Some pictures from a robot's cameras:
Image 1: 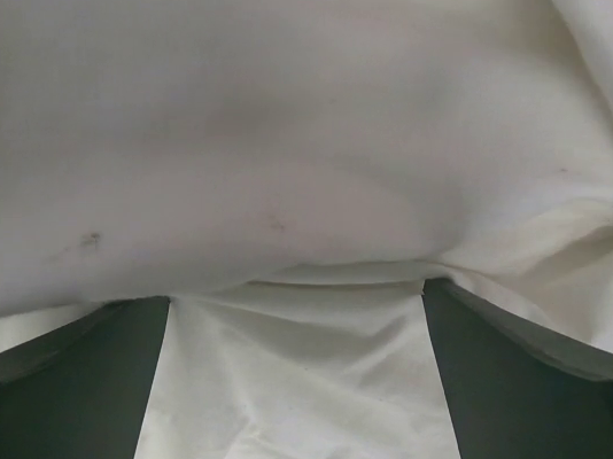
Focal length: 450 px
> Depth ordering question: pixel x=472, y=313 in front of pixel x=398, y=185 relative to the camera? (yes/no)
Yes
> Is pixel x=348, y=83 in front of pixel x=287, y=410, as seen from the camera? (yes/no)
Yes
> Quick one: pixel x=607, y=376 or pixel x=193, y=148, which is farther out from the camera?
Pixel x=193, y=148
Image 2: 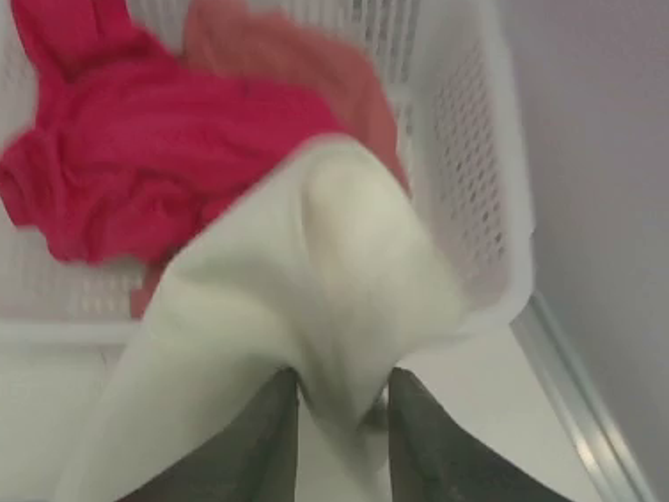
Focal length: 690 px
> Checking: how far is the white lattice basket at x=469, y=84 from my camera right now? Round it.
51 cm
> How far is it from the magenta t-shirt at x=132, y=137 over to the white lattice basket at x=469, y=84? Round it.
24 cm
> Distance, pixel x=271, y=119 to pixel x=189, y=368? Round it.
33 cm
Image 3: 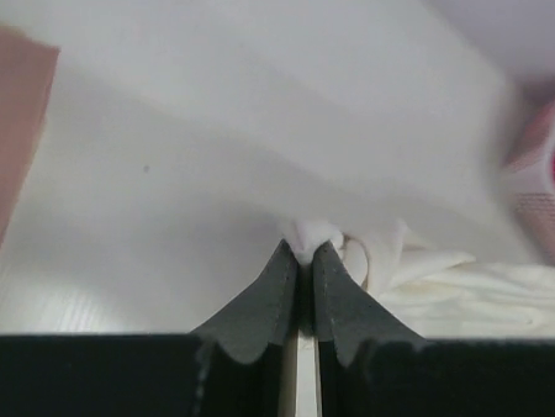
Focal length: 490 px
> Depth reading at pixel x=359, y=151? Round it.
60 cm
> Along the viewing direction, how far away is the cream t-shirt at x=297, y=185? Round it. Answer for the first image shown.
13 cm
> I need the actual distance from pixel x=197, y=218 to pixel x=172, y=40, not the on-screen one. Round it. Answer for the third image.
18 cm
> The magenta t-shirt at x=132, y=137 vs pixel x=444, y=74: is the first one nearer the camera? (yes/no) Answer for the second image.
Yes
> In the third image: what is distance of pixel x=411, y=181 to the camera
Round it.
64 cm
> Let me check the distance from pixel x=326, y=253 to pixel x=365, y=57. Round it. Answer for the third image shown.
56 cm
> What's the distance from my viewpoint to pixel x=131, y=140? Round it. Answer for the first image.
12 cm
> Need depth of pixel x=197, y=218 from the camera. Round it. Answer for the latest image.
47 cm
